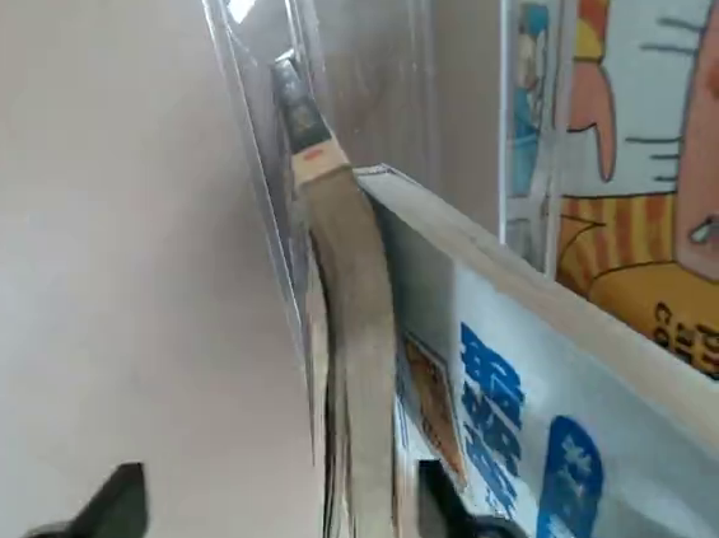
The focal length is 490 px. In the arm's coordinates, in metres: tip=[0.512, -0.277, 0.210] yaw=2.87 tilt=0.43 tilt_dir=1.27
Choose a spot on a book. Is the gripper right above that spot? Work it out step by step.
Book: at (350, 407)
Going straight down, the gripper lands at: (304, 218)
Offset right in the picture ~ 0.021 m
Offset up in the picture ~ 0.018 m, after correcting for the viewing angle (in raw pixels, the point is below the landing spot)
Picture right, in the arm's axes = (cos(yaw), sin(yaw)) = (cos(2.87), sin(2.87)) = (-0.963, 0.268)
Picture up, in the arm's axes = (-sin(yaw), cos(yaw)) = (-0.268, -0.963)
Move = offset right * picture right + offset up * picture up = 0.021 * (-0.963, 0.268) + 0.018 * (-0.268, -0.963) = (-0.025, -0.012) m
Goal = tip + move = (0.512, -0.277) + (-0.025, -0.012) = (0.487, -0.289) m
Distance to move = sqrt((-0.025)**2 + (-0.012)**2) = 0.028 m
Lined up (within 0.02 m)? 0.028 >= 0.02, so no
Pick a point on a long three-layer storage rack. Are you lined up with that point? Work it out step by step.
Long three-layer storage rack: at (272, 153)
Going straight down, the gripper lands at: (304, 218)
Offset right in the picture ~ -0.018 m
Offset up in the picture ~ 0.044 m
Picture right, in the arm's axes = (cos(yaw), sin(yaw)) = (cos(2.87), sin(2.87)) = (-0.963, 0.268)
Picture up, in the arm's axes = (-sin(yaw), cos(yaw)) = (-0.268, -0.963)
Move = offset right * picture right + offset up * picture up = -0.018 * (-0.963, 0.268) + 0.044 * (-0.268, -0.963) = (0.006, -0.047) m
Goal = tip + move = (0.512, -0.277) + (0.006, -0.047) = (0.518, -0.324) m
Distance to move = sqrt(0.006**2 + (-0.047)**2) = 0.047 m
Lined up (within 0.02 m)? 0.047 >= 0.02, so no
